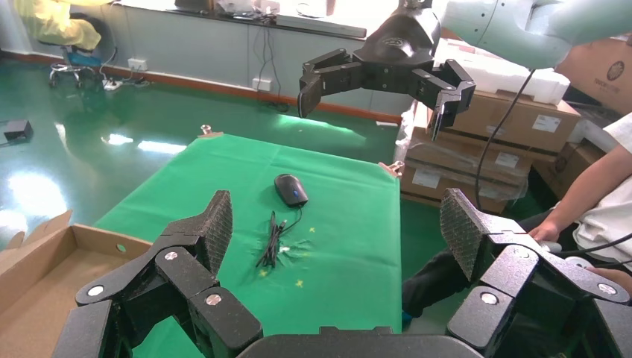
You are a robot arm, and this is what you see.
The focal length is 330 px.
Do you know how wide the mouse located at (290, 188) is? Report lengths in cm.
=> 5.8
